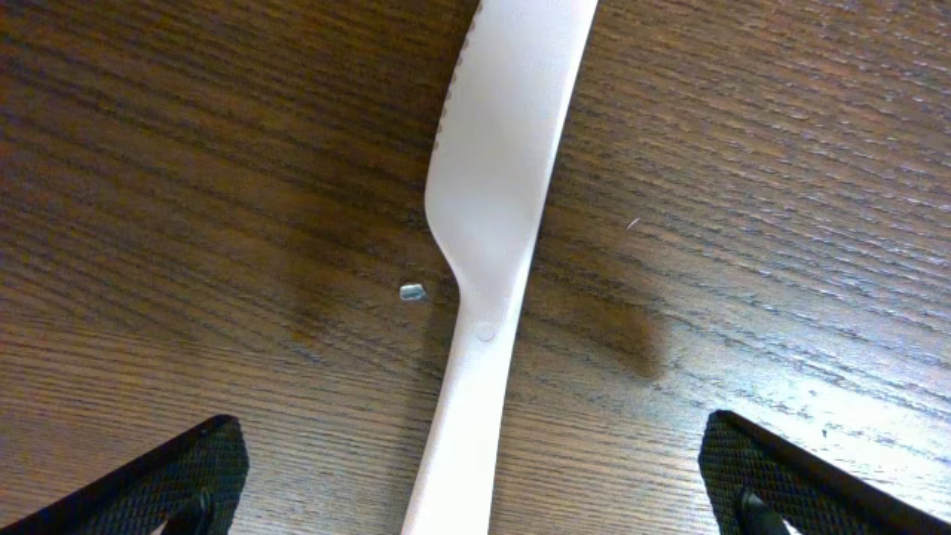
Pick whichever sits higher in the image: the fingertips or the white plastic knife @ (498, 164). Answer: the white plastic knife @ (498, 164)
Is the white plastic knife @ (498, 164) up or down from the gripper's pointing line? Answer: up
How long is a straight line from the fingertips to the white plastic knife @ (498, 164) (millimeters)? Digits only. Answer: 53
